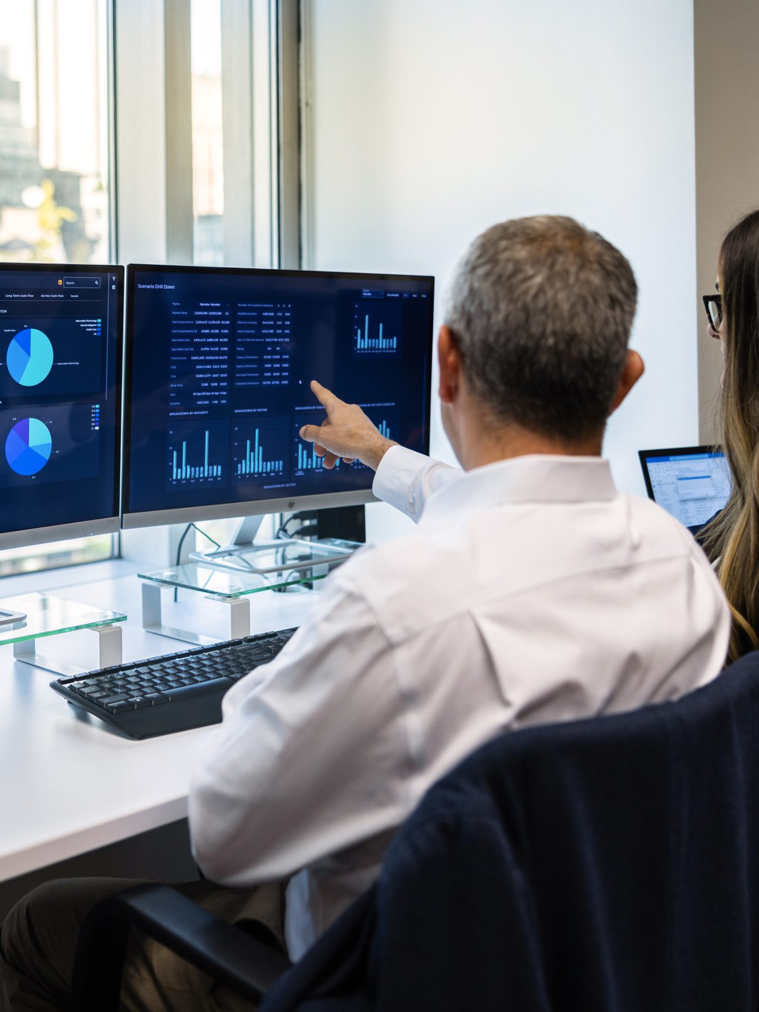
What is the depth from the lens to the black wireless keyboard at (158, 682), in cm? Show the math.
Edge pixels: (50, 684), (295, 631)
Physical span across the view ~ 33.1 cm
Span in the image = sqrt((295 - 50)**2 + (684 - 631)**2) = 251 px
Focal length ~ 1170 px
Distance from the camera = focal length * physical span / span in the image = 1170 * 33.1 / 251 = 154.3 cm
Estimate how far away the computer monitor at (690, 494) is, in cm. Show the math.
Edge pixels: (646, 489), (732, 489)
Physical span across the view ~ 16.1 cm
Span in the image = 732 - 646 = 86 px
Distance from the camera = focal length * physical span / span in the image = 1170 * 16.1 / 86 = 219.0 cm
